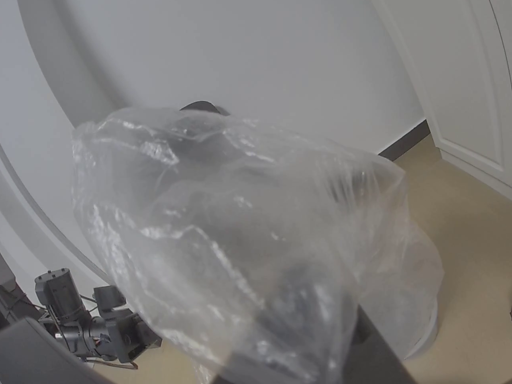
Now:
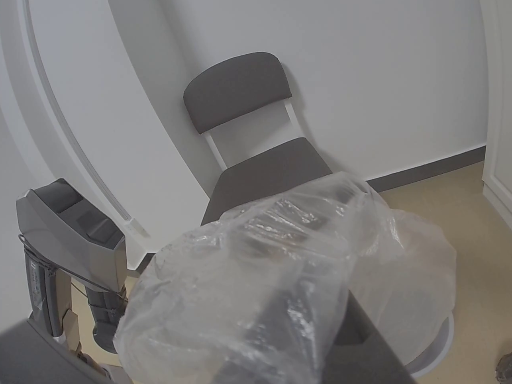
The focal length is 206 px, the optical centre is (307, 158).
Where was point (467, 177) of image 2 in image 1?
[423, 151]
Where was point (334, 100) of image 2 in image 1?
[274, 124]
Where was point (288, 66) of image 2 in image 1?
[223, 108]
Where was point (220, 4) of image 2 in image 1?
[149, 71]
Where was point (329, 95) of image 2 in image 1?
[267, 122]
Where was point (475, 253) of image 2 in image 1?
[452, 216]
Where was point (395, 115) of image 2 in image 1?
[334, 119]
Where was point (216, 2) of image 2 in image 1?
[146, 71]
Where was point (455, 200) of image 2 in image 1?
[418, 175]
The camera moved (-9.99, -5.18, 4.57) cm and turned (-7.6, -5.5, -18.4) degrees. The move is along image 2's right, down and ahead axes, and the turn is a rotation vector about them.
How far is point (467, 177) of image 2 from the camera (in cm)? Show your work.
Same point in image 1: (423, 151)
Lens distortion: too large to triangulate
Estimated depth: about 85.4 cm
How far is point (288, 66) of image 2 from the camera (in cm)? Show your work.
Same point in image 1: (223, 108)
Lens distortion: too large to triangulate
Estimated depth: about 74.5 cm
